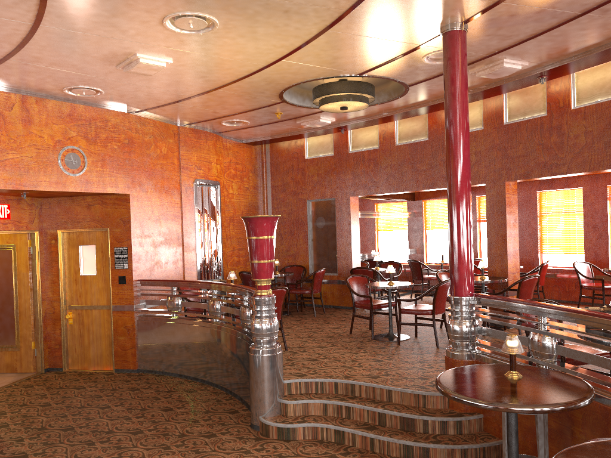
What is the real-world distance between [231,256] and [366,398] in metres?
5.05

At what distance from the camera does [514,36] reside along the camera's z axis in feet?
16.1

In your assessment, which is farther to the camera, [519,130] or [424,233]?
[424,233]

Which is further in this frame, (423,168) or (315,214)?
(315,214)

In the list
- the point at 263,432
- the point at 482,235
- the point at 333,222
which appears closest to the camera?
the point at 263,432

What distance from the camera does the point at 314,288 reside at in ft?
29.6

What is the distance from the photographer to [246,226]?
5.04m

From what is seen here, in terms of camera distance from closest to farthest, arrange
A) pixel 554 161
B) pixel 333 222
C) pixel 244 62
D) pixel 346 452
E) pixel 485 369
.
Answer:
pixel 485 369 → pixel 346 452 → pixel 244 62 → pixel 554 161 → pixel 333 222

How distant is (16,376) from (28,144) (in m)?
3.29

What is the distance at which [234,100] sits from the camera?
6.94 m

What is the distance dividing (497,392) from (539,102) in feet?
17.1

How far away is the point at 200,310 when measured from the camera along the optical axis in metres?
7.06

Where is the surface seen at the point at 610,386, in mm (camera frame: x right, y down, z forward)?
(1900, 933, 3294)

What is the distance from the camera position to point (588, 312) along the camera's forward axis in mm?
3474

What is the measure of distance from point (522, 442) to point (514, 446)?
117 centimetres

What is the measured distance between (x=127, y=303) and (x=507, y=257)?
528 centimetres

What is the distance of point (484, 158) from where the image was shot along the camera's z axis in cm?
763

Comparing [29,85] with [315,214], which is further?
[315,214]

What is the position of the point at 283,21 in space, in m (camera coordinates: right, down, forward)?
(-0.18, -1.78, 4.37)

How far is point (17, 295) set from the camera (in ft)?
24.3

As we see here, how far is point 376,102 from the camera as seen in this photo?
738 cm

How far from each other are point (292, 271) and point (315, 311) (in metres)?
1.37

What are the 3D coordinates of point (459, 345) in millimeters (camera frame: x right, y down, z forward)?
(1328, 945, 4573)
